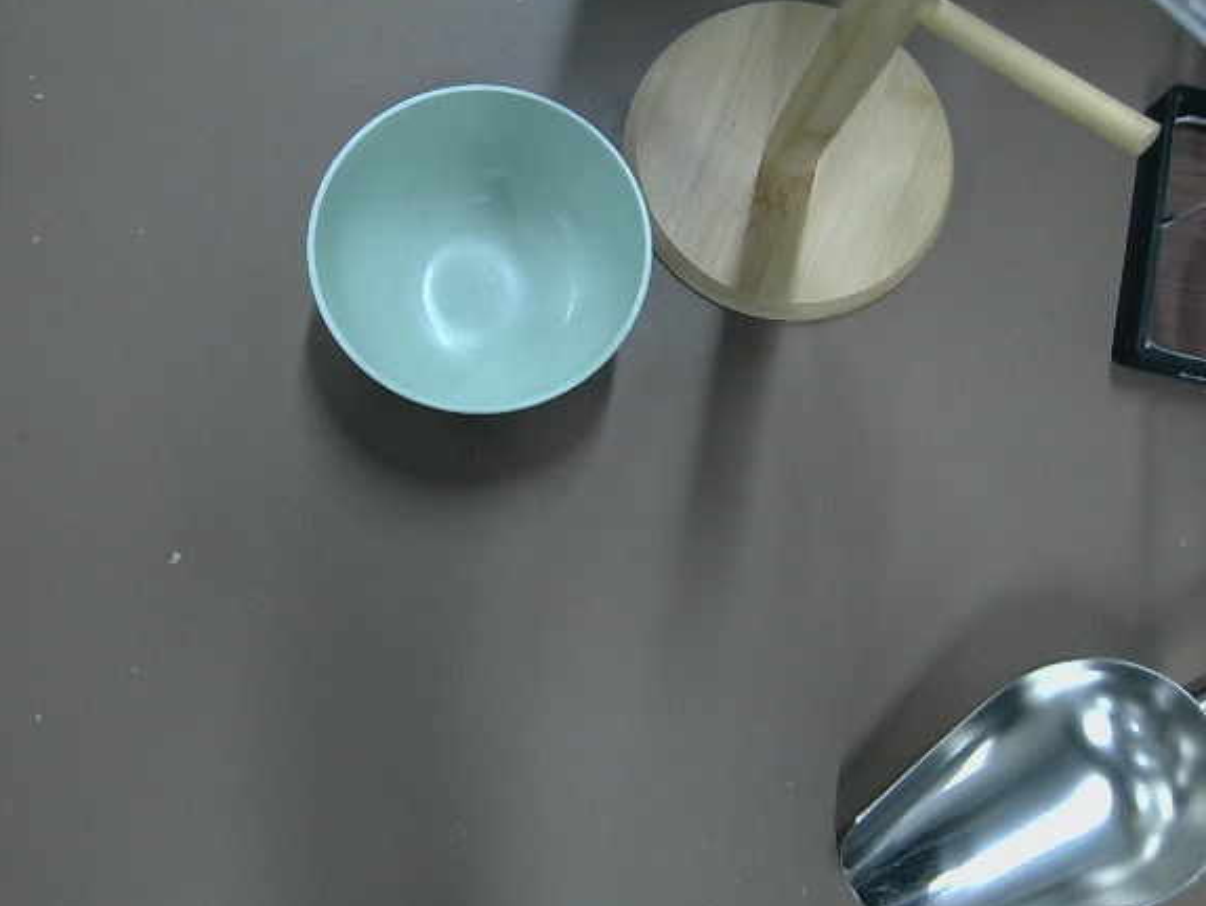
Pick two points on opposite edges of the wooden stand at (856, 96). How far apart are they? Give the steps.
Real size ≈ 12.3 cm
Opposite edges: (805, 5), (934, 236)
Size in pixels = √((934 - 805)² + (236 - 5)²) = 265 px
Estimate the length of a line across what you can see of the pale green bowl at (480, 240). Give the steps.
Real size ≈ 13.3 cm
Opposite edges: (307, 250), (650, 250)
Size in pixels = 650 - 307 = 343 px
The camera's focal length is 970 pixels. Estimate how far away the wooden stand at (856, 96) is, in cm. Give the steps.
Depth = focal length · real size / size in pixels = 970 · 12.3 / 265 = 45.0 cm
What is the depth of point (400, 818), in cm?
39.8
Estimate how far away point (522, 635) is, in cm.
41.0
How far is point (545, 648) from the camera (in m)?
0.410
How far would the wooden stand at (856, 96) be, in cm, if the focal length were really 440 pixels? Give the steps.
Depth = focal length · real size / size in pixels = 440 · 12.3 / 265 = 20.4 cm
